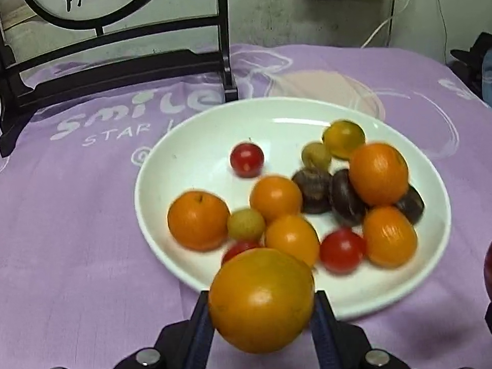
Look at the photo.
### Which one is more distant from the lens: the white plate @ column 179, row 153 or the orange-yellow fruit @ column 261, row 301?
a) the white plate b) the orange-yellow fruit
a

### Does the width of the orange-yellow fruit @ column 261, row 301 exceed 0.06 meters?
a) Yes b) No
b

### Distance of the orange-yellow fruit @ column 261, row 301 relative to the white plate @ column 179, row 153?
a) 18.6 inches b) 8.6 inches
b

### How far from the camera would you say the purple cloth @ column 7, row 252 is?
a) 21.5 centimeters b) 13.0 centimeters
a

